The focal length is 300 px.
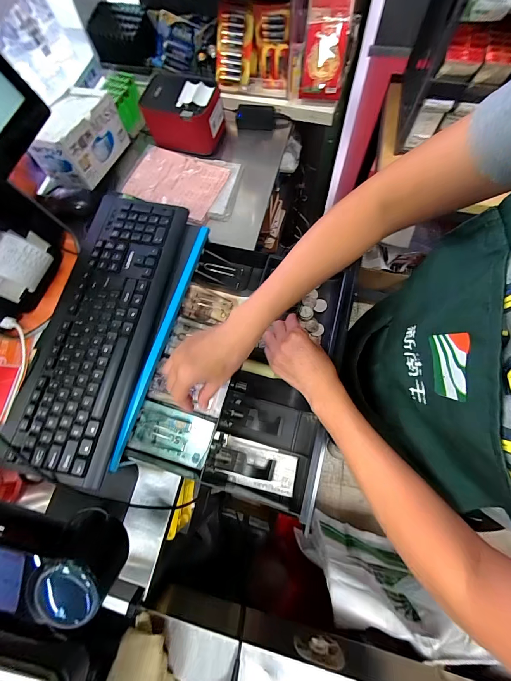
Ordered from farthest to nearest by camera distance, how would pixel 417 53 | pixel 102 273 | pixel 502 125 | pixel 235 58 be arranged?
pixel 417 53 → pixel 235 58 → pixel 102 273 → pixel 502 125

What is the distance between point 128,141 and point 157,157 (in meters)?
0.10

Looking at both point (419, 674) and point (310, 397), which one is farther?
point (419, 674)

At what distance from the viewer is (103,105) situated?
1.938 ft

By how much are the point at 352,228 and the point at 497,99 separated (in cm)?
14.4

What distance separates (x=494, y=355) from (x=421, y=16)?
155.7cm

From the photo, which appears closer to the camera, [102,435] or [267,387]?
[102,435]

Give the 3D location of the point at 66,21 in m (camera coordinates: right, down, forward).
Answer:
(-0.547, -0.930, 0.805)

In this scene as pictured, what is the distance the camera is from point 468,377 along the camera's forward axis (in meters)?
0.21

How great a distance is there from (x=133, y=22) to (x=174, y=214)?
542 mm

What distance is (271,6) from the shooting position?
563 mm

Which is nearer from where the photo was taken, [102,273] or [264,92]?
[102,273]

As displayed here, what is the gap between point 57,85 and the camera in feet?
2.77

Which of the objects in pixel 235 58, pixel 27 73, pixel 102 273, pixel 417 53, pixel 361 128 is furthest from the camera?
pixel 361 128

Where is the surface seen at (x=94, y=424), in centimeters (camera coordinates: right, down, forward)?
(-21.7, 11.1, 42.1)

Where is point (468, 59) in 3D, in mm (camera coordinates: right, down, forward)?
(442, -588, 571)

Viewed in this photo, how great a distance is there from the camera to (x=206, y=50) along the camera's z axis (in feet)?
2.18

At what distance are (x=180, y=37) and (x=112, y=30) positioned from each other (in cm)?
16.7

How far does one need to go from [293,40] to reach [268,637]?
1.17 m

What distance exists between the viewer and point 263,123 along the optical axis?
723mm

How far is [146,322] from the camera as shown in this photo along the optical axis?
18.39 inches

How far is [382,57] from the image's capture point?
0.88m

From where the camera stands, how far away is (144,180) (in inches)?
26.32
